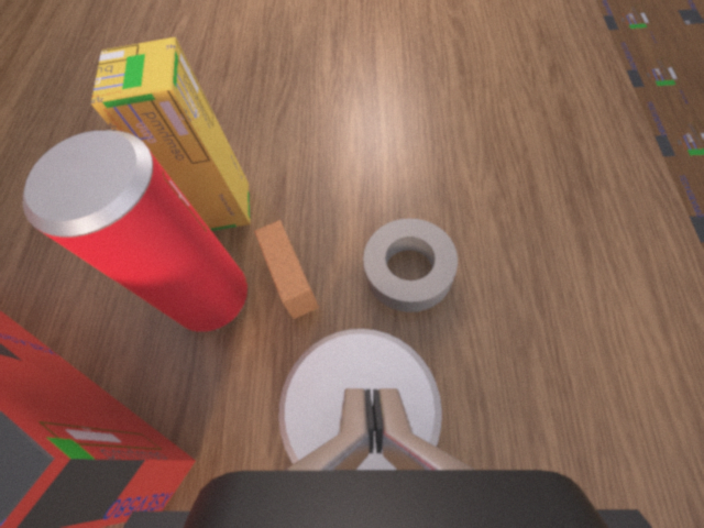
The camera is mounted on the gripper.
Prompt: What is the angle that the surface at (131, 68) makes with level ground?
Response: 0 degrees

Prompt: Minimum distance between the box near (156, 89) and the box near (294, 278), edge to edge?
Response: 29 mm

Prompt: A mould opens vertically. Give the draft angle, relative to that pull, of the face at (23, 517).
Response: 0 degrees

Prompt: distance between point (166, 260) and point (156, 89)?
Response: 82 mm

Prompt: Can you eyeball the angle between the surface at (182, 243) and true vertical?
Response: 0 degrees

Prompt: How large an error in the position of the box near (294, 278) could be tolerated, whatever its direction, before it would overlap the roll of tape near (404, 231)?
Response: 36 mm

